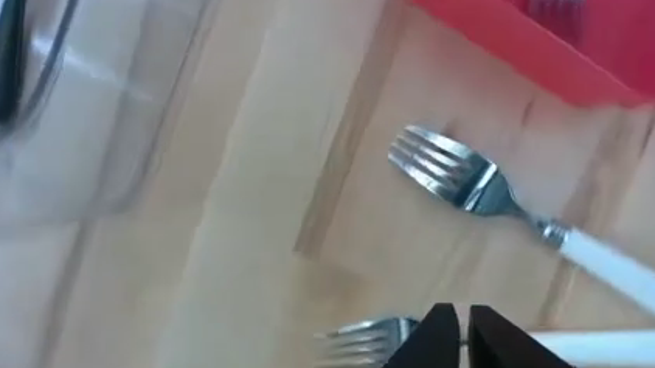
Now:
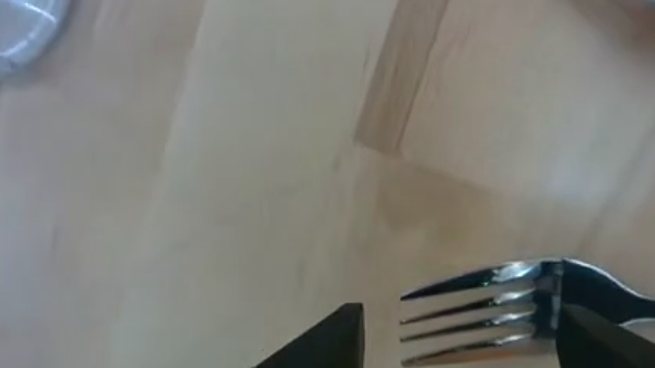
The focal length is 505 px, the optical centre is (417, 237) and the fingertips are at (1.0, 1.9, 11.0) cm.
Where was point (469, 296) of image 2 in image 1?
[359, 336]
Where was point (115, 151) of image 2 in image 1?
[161, 256]
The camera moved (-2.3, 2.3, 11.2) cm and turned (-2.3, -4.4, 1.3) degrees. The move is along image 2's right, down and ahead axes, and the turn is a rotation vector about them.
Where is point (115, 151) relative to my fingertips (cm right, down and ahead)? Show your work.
Same point in image 1: (161, 256)
Lens distortion: small
Corrected for the turn = (161, 256) rotated by (2.3, 4.4, -1.3) degrees = (208, 241)
Shift in x = 208 − 115 = 93 px
Pixels from centre = 208 − 417 = -209 px
Depth = (focal length × move right − pixels from centre × move ahead) ÷ shift = (505 × (-2.3) − (-209) × 11.2) ÷ 93 = (-1161.5 − (-2340.8)) ÷ 93 = 1179.3 ÷ 93 = 12.7 cm
Right of the camera = (x − centre x) × depth ÷ focal length = (115 − 417) × 12.7 ÷ 505 = -7.6 cm
Down from the camera = (y − centre y) × depth ÷ focal length = (151 − 237) × 12.7 ÷ 505 = -2.2 cm
Offset = (right, down, depth) − fingertips = (-7.6, -2.2, 12.7) − (1.0, 1.9, 11.0) = (-8.6, -4.1, 1.7) cm
Would closing now pinch that exact spot? no
